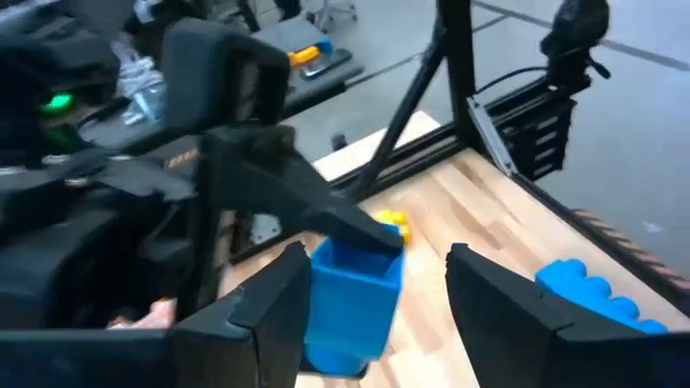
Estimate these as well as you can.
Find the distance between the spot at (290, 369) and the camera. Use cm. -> Roughly 8 cm from the viewpoint.
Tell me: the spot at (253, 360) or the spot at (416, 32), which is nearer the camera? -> The spot at (253, 360) is nearer the lens.
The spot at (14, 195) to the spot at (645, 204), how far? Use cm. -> I get 181 cm.
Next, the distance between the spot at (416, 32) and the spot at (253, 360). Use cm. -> 340 cm or so.
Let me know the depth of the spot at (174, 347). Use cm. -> Looks like 4 cm.
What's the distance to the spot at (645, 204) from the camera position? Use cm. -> 137 cm, roughly.
